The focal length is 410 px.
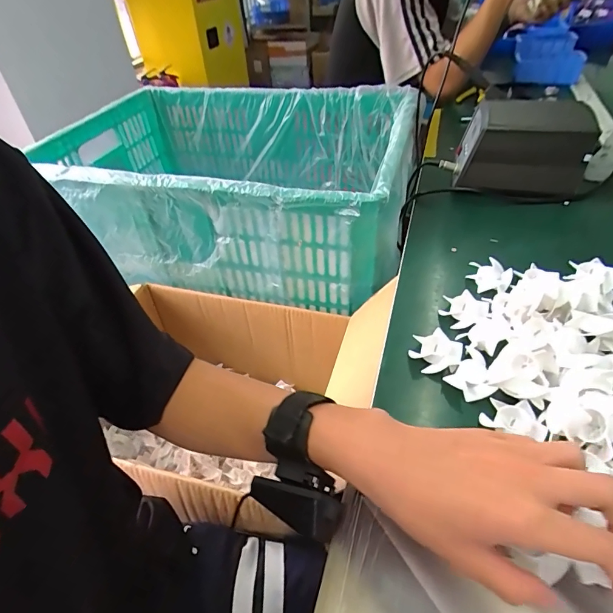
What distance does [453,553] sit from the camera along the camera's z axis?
23.3 centimetres

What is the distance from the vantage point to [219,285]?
731 millimetres

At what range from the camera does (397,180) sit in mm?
569

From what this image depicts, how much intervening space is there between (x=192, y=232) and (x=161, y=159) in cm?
52.6

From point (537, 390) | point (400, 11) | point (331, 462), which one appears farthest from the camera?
point (400, 11)

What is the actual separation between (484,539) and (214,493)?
0.323 metres

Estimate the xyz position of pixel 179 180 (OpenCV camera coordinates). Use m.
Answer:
(-0.184, -0.183, 0.594)

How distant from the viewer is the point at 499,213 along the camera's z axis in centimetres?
58.1

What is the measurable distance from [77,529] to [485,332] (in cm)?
36.6

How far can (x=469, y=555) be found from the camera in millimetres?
229

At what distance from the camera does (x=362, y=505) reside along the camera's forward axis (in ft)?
0.971

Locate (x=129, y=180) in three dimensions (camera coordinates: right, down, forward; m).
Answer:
(-0.265, -0.188, 0.611)

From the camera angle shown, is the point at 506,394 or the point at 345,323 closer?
the point at 506,394

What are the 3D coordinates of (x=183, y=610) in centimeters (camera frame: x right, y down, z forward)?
(-11.4, 28.3, 38.0)

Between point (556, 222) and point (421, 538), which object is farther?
point (556, 222)

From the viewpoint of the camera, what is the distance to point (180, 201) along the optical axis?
2.015 ft

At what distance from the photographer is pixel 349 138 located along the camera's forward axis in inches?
36.33

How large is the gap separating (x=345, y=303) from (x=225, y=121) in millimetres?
595

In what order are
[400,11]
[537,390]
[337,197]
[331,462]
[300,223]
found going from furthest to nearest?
[400,11], [300,223], [337,197], [537,390], [331,462]

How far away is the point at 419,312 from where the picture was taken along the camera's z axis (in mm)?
457

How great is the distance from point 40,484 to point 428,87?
1029mm

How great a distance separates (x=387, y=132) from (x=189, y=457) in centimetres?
76.9

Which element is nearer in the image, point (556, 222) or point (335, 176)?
point (556, 222)
